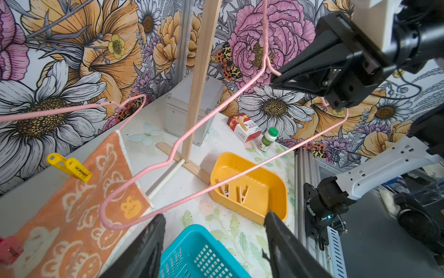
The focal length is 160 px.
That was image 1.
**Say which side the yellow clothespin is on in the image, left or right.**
left

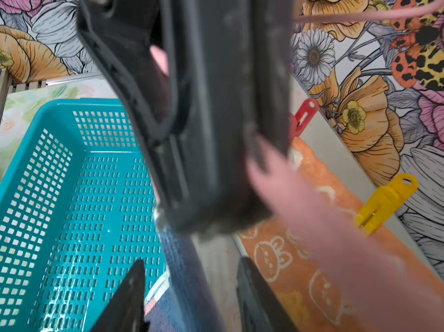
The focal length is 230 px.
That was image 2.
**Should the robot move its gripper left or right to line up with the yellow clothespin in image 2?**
right

